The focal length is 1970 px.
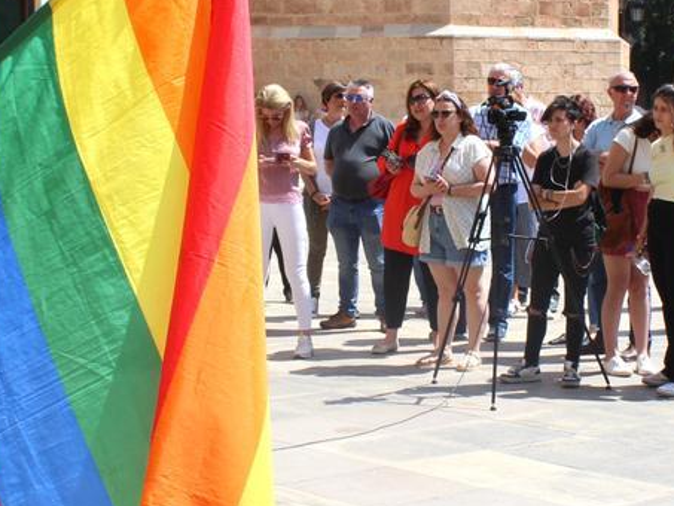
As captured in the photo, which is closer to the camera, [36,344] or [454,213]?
[36,344]

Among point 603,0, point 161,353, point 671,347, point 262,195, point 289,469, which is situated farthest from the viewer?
point 603,0

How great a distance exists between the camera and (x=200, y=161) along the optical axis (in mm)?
3545

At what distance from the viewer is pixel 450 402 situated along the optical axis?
32.1 feet

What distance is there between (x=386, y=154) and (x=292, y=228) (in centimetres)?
75

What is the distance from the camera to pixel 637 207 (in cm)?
1027

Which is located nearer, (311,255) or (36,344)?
(36,344)

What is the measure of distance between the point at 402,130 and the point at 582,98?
45.8 inches

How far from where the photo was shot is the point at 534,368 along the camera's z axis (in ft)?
34.6

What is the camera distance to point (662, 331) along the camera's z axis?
1301 centimetres

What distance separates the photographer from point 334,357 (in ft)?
37.9

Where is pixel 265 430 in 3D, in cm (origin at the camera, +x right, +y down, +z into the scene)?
(-13, 31, 347)

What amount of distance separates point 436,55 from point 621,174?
45.2ft

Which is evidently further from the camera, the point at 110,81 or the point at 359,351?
the point at 359,351

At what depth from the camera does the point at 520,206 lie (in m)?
11.9

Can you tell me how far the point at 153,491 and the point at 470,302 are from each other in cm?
767

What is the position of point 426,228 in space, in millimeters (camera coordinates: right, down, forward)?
(495, -136, 10906)

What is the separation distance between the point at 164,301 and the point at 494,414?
19.7ft

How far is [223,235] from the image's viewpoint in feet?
11.4

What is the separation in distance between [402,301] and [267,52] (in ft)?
46.1

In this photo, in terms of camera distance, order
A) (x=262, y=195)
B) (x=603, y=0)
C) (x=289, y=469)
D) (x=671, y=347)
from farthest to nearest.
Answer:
(x=603, y=0), (x=262, y=195), (x=671, y=347), (x=289, y=469)

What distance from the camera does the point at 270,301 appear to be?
1477 cm

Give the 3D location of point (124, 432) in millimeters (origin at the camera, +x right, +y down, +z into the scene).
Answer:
(-378, 319, 3520)
